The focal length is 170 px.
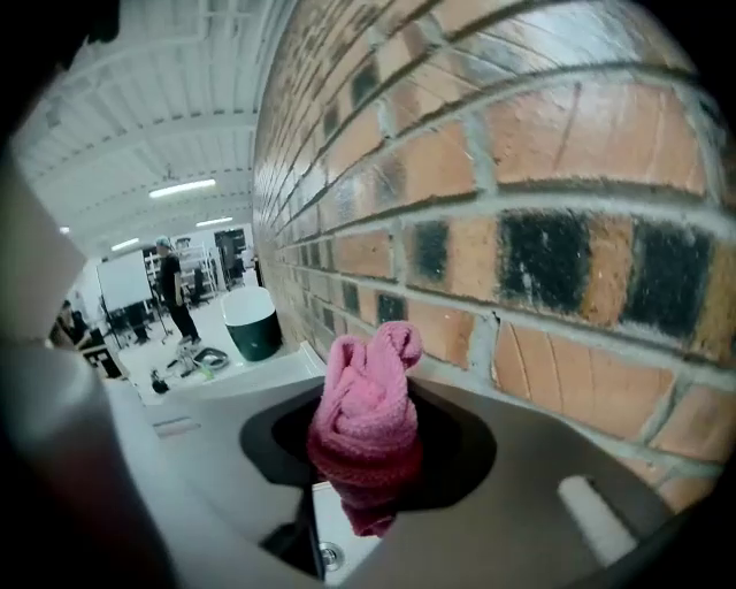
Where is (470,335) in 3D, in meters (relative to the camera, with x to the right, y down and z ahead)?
(0.068, 0.029, 0.105)

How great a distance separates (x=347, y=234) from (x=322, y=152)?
13.8 centimetres

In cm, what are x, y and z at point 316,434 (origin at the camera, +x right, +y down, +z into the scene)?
(-2.6, 6.9, 6.9)

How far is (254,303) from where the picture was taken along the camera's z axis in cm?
201.3

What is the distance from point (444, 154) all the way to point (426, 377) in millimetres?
177

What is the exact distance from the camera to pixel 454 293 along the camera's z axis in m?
0.109

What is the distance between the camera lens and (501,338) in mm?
88

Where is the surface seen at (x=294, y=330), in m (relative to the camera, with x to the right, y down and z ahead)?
(-0.375, 0.195, 0.822)

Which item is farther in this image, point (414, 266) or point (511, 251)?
point (414, 266)

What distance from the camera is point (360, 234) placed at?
0.591ft

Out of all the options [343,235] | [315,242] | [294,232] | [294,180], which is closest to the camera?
[343,235]

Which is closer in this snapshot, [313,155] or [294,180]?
[313,155]

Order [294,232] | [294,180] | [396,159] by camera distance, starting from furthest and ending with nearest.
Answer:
[294,232] > [294,180] > [396,159]

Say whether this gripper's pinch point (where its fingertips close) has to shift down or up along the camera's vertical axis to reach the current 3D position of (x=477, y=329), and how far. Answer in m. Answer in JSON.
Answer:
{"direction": "up", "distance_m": 0.029}

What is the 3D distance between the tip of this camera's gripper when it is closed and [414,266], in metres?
0.088

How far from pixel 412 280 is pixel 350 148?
0.156m

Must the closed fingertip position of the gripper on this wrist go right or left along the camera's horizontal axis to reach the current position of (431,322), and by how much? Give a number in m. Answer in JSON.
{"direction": "right", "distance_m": 0.056}

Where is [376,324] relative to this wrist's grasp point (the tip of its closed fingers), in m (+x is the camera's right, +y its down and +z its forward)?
(0.015, -0.015, 0.091)

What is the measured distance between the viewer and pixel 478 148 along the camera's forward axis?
0.229 ft

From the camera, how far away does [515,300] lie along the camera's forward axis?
7.8cm

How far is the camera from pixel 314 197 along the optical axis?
26.0cm

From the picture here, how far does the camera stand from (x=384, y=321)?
0.183 m

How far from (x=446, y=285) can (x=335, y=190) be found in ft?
0.597

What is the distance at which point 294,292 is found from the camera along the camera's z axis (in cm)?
56.8

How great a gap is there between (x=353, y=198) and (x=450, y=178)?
0.369 ft

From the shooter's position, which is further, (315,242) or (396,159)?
(315,242)

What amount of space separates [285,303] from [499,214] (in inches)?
37.43
